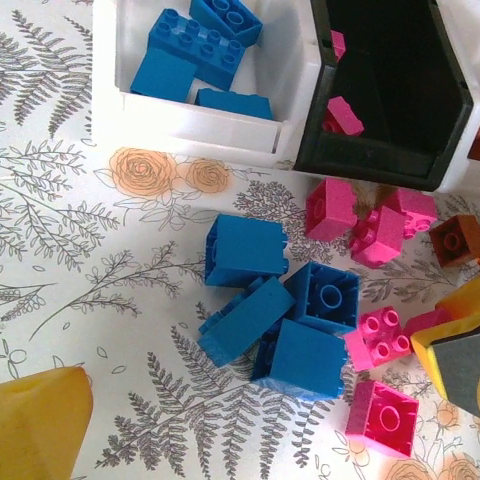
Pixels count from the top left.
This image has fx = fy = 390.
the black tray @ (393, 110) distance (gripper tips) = 30 cm
